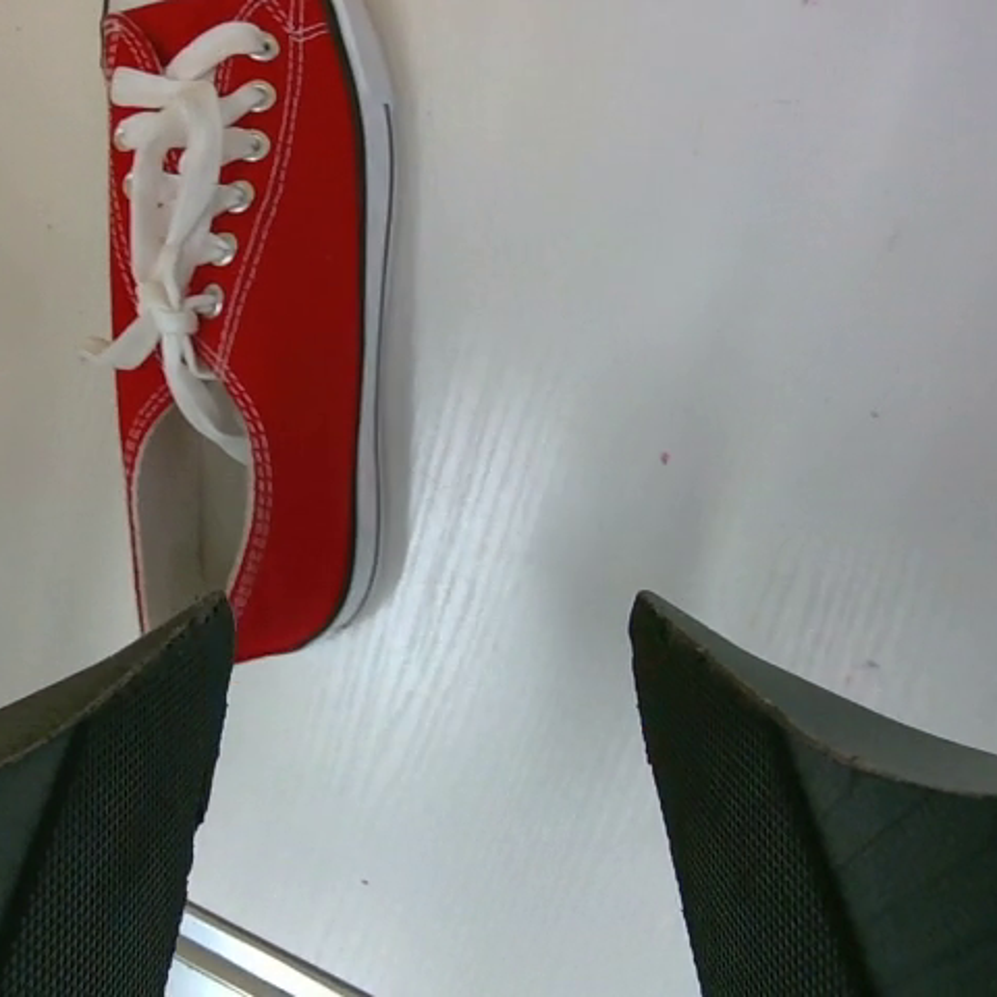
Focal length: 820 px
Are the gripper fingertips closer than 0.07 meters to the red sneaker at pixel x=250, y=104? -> no
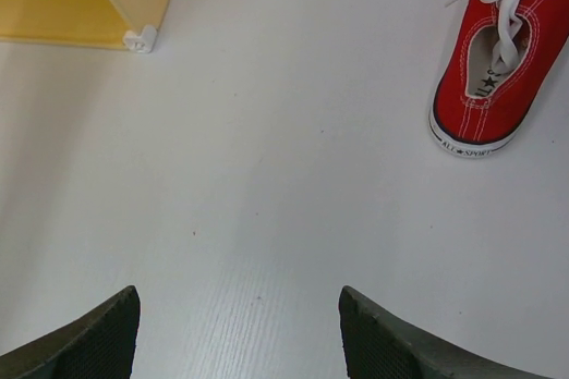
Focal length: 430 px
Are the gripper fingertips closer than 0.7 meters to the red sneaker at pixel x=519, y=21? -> yes
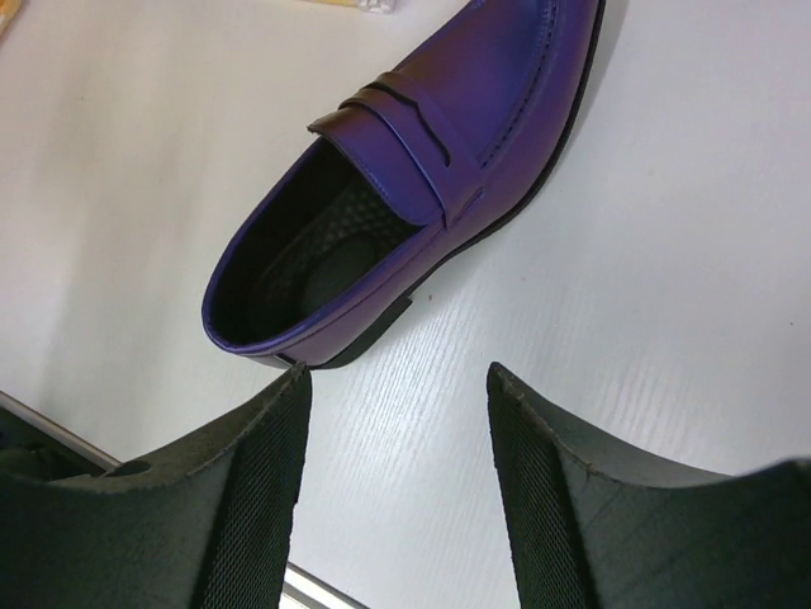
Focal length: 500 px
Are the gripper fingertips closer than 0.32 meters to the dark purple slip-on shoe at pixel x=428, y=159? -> yes
